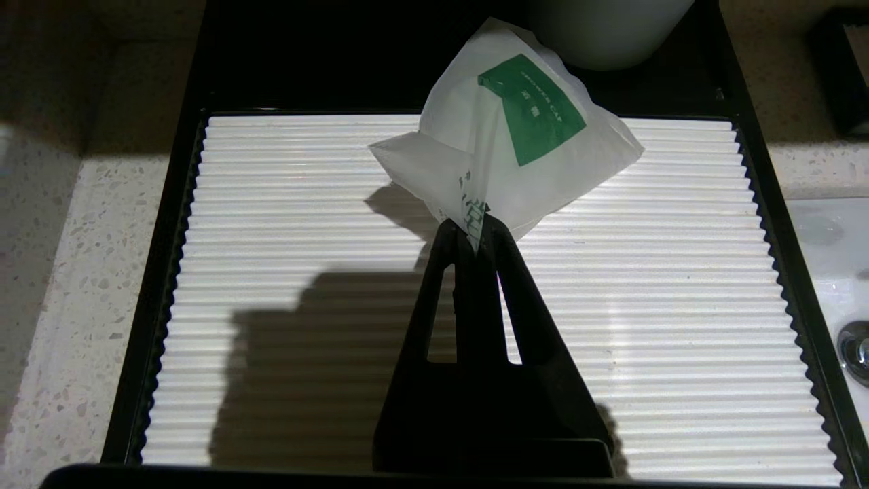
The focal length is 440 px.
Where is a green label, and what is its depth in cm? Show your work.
Position in the image: (544, 119)
Endpoints: (509, 59), (554, 148)
Apparent span = sqrt((554 - 509)^2 + (148 - 59)^2) = 100 px
True span: about 3.0 cm
Depth = focal length * true span / apparent span = 440 * 3.0 / 100 = 13.2 cm
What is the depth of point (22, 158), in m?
0.20
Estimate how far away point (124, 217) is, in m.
0.22
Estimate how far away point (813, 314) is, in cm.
14.5
